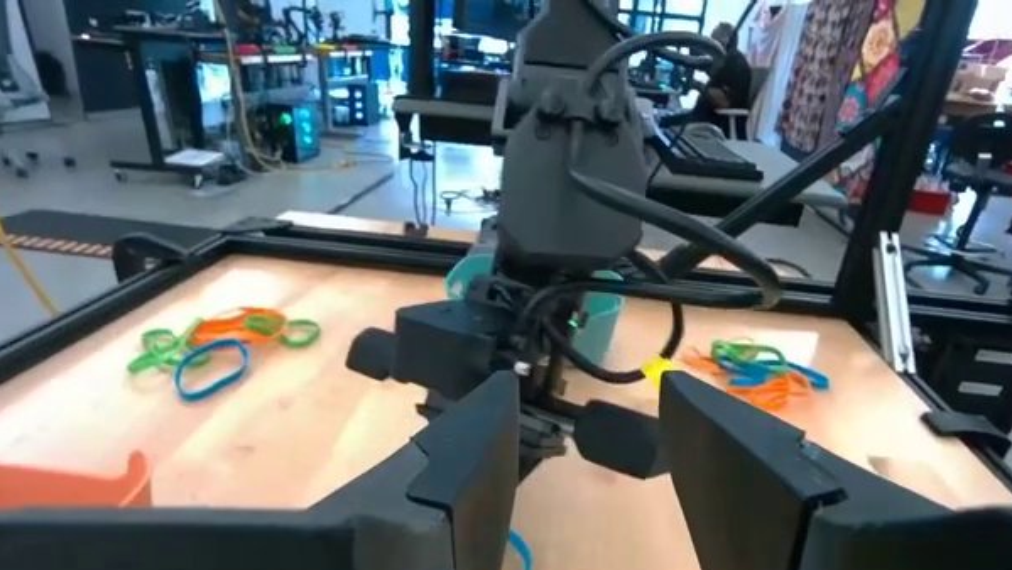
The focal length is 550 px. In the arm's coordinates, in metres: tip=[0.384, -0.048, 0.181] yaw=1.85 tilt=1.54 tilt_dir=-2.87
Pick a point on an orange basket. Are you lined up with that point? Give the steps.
Orange basket: at (32, 487)
Going straight down, the gripper lands: below the image
Error right in the image ≈ -0.254 m
Error up in the image ≈ 0.126 m
Image right, in the arm's axes = (cos(yaw), sin(yaw)) = (cos(1.85), sin(1.85)) = (-0.276, 0.961)
Image up, in the arm's axes = (-sin(yaw), cos(yaw)) = (-0.961, -0.276)
Move = error right × image right + error up × image up = -0.254 × (-0.276, 0.961) + 0.126 × (-0.961, -0.276) = (-0.051, -0.279) m
Target = tip + move = (0.384, -0.048) + (-0.051, -0.279) = (0.333, -0.327) m
Length of the move = √((-0.051)² + (-0.279)²) = 0.284 m
Lined up (within 0.02 m)? 0.284 ≥ 0.02, so no
